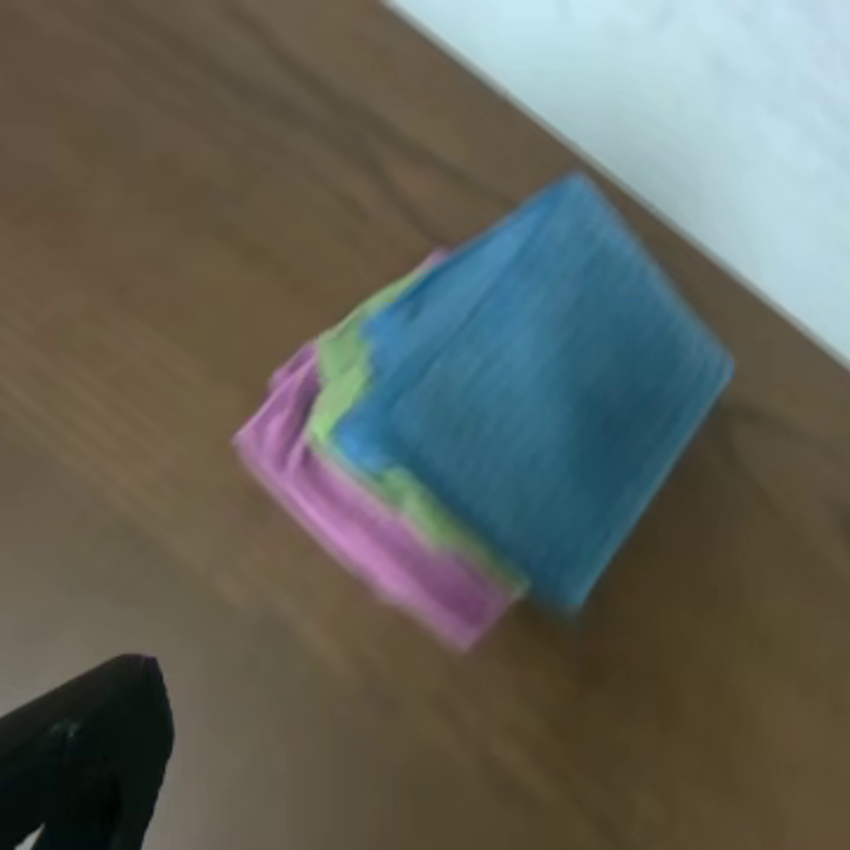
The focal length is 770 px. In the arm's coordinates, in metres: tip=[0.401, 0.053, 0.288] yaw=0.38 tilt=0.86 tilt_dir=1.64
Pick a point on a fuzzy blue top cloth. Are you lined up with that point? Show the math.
Fuzzy blue top cloth: pixel (551, 369)
Going straight down, the gripper lands at: (297, 699)
Gap right in the image ≈ 0.077 m
Gap up in the image ≈ 0.128 m
Image right, in the arm's axes = (cos(yaw), sin(yaw)) = (cos(0.38), sin(0.38)) = (0.929, 0.371)
Image up, in the arm's axes = (-sin(yaw), cos(yaw)) = (-0.371, 0.929)
Move = gap right × image right + gap up × image up = 0.077 × (0.929, 0.371) + 0.128 × (-0.371, 0.929) = (0.024, 0.147) m
Target = tip + move = (0.401, 0.053) + (0.024, 0.147) = (0.425, 0.200) m
Distance to move = √(0.024² + 0.147²) = 0.149 m
Lined up (within 0.02 m)? 0.149 ≥ 0.02, so no
